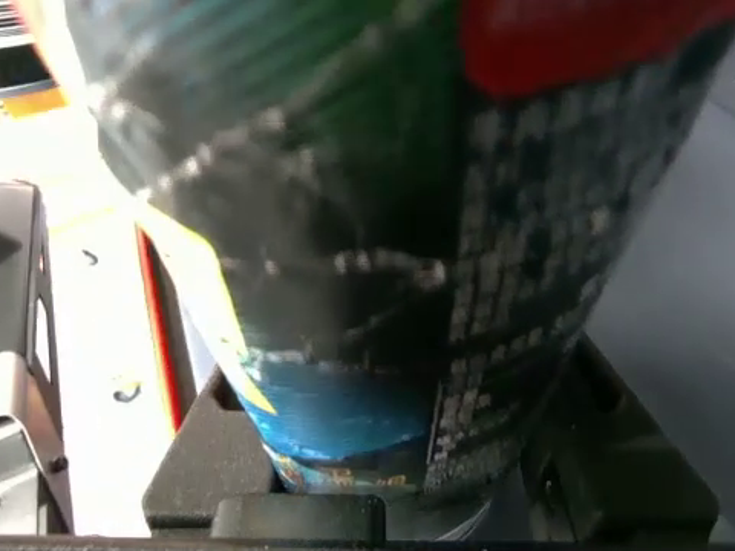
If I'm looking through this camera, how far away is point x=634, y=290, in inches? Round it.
8 in
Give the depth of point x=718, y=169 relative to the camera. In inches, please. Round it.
9 in
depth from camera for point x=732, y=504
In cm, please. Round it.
15 cm
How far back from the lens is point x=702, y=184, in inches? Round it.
9 in
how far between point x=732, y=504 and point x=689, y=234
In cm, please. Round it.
11 cm
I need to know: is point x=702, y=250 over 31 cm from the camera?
no
